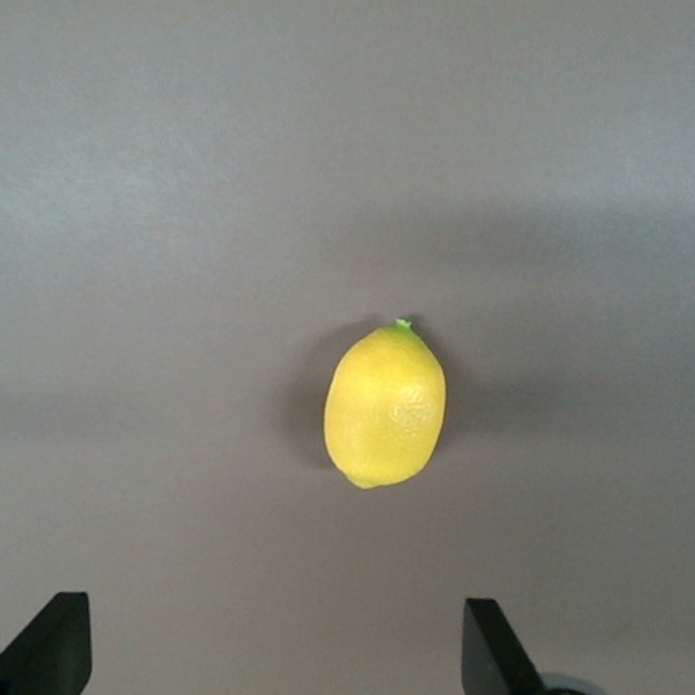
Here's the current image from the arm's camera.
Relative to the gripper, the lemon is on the right.
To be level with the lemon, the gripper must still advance 15.7 cm.
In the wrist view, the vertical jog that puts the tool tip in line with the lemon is 4.4 cm up.
